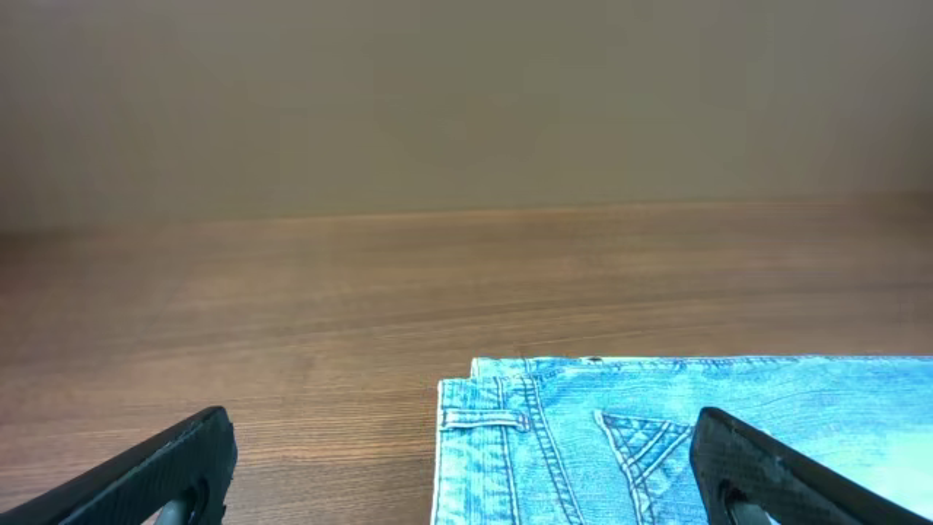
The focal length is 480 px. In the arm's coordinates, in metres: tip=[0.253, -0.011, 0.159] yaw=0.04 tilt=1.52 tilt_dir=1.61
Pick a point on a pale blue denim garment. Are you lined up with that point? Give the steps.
Pale blue denim garment: at (564, 430)
Where the gripper would land if lowered straight down: below the picture
Offset right in the picture ≈ 0.058 m
Offset up in the picture ≈ 0.126 m
Picture right, in the arm's axes = (cos(yaw), sin(yaw)) = (cos(0.04), sin(0.04)) = (0.999, 0.040)
Picture up, in the arm's axes = (-sin(yaw), cos(yaw)) = (-0.040, 0.999)
Move = offset right × picture right + offset up × picture up = 0.058 × (0.999, 0.040) + 0.126 × (-0.040, 0.999) = (0.053, 0.128) m
New position = tip + move = (0.253, -0.011) + (0.053, 0.128) = (0.306, 0.117) m
Distance to move = √(0.053² + 0.128²) = 0.139 m
Lined up (within 0.02 m)? 0.139 ≥ 0.02, so no
